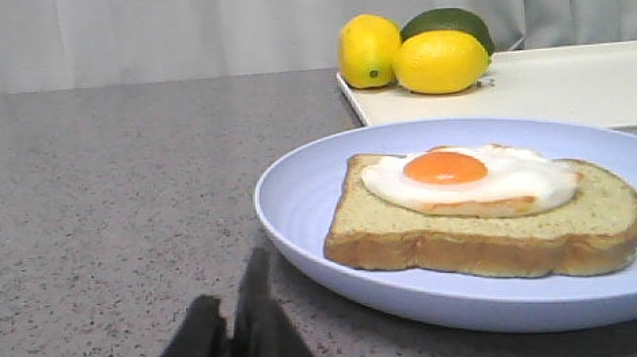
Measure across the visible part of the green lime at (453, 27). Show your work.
Physical size: about 7.3 cm
Edges: (409, 20), (490, 33)
Size in the image = sqrt((490 - 409)^2 + (33 - 20)^2) = 82 px
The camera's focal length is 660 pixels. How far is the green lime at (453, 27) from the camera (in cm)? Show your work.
Depth = focal length * physical size / size in the image = 660 * 7.3 / 82 = 58.8 cm
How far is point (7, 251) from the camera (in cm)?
37.8
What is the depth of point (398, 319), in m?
0.281
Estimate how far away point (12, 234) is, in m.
0.400
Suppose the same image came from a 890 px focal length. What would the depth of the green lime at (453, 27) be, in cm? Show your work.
Depth = focal length * physical size / size in the image = 890 * 7.3 / 82 = 79.2 cm
